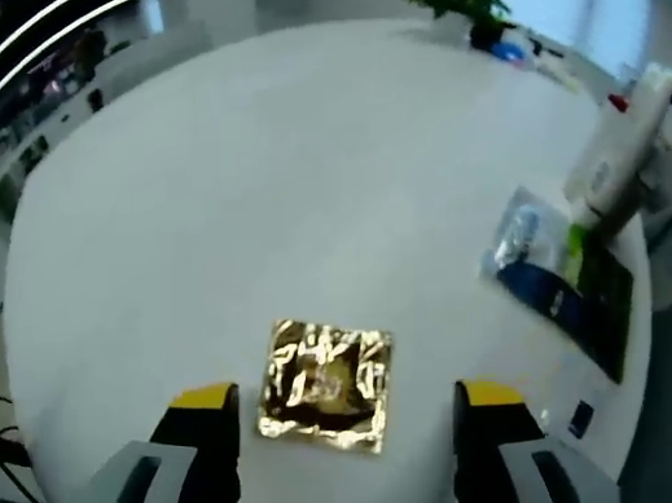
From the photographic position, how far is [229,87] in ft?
1.22

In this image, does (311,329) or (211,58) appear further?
(211,58)

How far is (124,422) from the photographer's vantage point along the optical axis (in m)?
0.10

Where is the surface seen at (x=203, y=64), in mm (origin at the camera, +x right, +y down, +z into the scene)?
(-344, -500, 537)

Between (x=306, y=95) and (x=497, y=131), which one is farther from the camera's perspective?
(x=306, y=95)

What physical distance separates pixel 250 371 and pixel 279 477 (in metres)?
0.06

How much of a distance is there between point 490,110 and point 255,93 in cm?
33.7

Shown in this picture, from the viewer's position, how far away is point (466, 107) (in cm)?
30.9

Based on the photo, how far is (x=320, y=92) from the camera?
32.5 centimetres

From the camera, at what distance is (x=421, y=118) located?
27.8 centimetres

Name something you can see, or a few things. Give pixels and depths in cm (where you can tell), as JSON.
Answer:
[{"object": "white tube", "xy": [616, 144]}, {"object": "white table", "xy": [285, 182], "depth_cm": 21.2}, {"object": "crumpled gold foil sachet", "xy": [328, 385], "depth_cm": 12.4}, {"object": "dark packet", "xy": [576, 292]}]

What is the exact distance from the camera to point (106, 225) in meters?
0.20

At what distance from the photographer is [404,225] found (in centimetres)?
18.3

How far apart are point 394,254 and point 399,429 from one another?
4.07 inches

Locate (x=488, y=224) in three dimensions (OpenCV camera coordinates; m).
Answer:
(0.114, -0.022, 0.184)

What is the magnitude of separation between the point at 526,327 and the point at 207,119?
0.39 m

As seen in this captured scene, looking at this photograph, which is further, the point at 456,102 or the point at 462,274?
the point at 456,102

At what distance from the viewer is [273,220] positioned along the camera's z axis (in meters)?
0.19
